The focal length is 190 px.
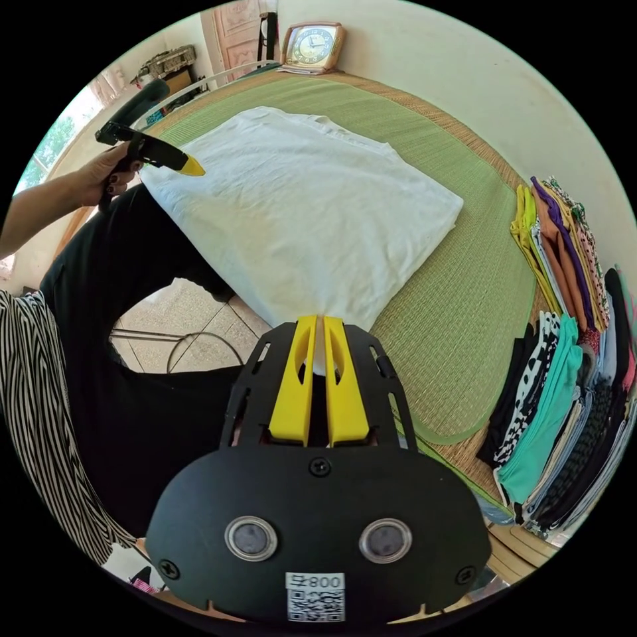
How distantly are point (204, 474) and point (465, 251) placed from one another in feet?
1.540

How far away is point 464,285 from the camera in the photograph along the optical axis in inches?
11.24

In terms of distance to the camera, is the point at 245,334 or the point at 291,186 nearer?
the point at 291,186

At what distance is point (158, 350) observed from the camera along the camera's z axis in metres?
0.924

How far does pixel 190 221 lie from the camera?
0.276 metres

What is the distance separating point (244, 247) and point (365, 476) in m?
0.304

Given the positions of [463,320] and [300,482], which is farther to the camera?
[463,320]

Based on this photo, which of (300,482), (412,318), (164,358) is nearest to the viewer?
(300,482)

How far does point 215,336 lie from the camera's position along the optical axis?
95.6cm

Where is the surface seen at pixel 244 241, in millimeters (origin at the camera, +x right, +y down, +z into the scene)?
(-115, -130, 267)

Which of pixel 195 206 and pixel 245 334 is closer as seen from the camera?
pixel 195 206

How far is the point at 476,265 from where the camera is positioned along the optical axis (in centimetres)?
29.4

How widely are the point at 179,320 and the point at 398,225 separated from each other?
1214mm

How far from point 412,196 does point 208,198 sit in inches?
16.12

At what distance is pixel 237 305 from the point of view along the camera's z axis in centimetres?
98.9

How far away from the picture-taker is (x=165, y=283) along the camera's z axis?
47.7 cm

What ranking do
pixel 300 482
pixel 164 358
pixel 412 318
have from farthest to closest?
pixel 164 358 > pixel 412 318 > pixel 300 482

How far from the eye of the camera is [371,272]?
25.6 cm

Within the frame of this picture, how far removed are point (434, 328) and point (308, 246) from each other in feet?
0.775

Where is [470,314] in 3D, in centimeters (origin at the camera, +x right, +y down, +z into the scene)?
(28.3, -1.7, 27.7)

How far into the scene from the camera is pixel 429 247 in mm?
271

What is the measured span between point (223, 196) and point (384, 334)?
38.5 centimetres

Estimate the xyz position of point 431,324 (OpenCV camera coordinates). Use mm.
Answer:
(185, 1, 269)
